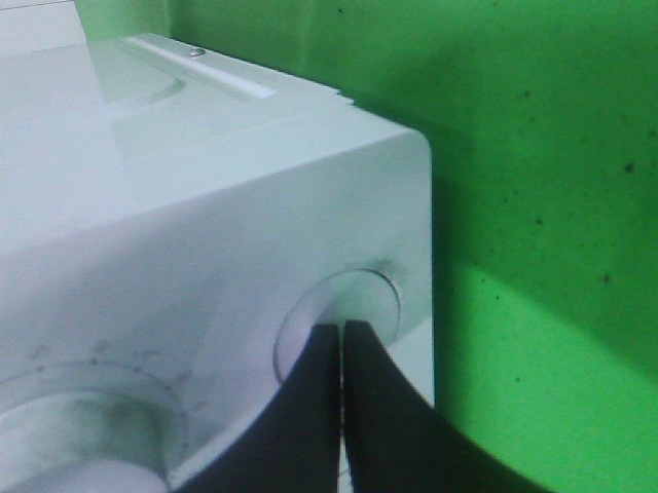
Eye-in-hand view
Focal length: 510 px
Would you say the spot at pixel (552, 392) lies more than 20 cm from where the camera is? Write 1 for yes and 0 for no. 0
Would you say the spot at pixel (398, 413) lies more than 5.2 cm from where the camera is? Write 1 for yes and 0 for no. 1
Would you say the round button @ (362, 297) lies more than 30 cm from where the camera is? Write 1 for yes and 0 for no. 0
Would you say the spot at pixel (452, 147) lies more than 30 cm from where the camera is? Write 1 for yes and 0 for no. 0
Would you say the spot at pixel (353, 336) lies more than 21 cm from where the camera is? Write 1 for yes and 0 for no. 0
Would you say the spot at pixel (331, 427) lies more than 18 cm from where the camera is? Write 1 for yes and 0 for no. 0
